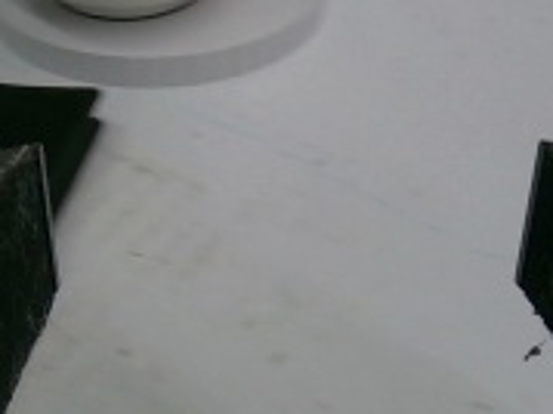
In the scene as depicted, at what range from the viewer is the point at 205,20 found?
30.1 cm

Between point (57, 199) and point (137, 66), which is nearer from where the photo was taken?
point (57, 199)

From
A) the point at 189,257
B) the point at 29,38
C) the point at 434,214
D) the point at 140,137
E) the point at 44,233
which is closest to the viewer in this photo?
the point at 44,233

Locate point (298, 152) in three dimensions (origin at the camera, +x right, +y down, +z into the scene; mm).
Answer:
(8, -21, 260)

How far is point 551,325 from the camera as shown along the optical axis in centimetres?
11.1

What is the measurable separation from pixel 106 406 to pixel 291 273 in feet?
0.234

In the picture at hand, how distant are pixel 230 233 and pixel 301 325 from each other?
0.044 meters

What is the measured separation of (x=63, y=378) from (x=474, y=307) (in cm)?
12.5

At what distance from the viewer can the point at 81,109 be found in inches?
10.18

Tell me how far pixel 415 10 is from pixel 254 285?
19.6 centimetres

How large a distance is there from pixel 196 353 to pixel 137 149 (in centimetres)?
9.6

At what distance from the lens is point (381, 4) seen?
1.140 feet

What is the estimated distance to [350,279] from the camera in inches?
8.52

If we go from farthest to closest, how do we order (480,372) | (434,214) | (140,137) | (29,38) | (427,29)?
(427,29) > (29,38) > (140,137) > (434,214) > (480,372)

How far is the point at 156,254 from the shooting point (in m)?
0.219

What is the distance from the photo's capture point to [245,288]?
0.211 m

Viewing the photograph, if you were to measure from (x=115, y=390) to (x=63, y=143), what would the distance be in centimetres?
10.3

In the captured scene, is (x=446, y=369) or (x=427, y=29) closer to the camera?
(x=446, y=369)

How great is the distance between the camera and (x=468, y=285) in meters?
0.217

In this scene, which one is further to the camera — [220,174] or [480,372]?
[220,174]

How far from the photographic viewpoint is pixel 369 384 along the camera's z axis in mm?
189

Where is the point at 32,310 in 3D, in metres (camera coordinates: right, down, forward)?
(-0.038, 0.016, 0.102)

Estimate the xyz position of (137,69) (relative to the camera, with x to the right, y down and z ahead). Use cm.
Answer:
(-5.9, -5.8, 28.2)
